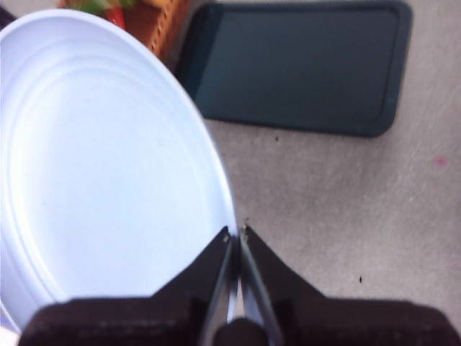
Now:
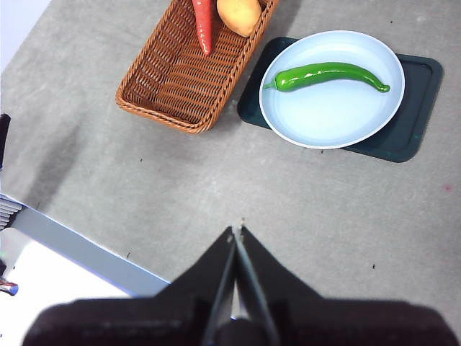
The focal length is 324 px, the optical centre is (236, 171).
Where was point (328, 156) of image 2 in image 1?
[285, 144]
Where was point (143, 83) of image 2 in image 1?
hidden
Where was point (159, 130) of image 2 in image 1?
hidden
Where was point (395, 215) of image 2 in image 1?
[379, 208]
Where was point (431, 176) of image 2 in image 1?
[416, 149]
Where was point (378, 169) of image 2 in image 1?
[349, 151]
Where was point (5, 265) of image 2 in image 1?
out of view
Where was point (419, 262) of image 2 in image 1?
[418, 266]
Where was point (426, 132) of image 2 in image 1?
[401, 93]
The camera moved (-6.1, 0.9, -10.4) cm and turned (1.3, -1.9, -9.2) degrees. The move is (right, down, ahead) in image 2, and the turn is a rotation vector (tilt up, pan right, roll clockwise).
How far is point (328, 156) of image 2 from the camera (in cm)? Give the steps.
Match in image 1: (285, 144)
Lens distortion: small
Without the rotation = (285, 144) rotated by (-1.3, 1.9, 9.2) degrees = (299, 160)
Disparity in x = 299 − 328 = -29 px
Pixels from centre = 299 − 236 = 63 px
Depth = (focal length × move right − pixels from centre × move ahead) ÷ disparity = (324 × (-6.1) − 63 × (-10.4)) ÷ (-29) = (-1976.4 − (-655.2)) ÷ (-29) = -1321.2 ÷ (-29) = 45.6 cm
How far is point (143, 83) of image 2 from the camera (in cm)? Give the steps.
Match in image 1: hidden, so can't triangulate
Estimated depth ≈ 56.9 cm
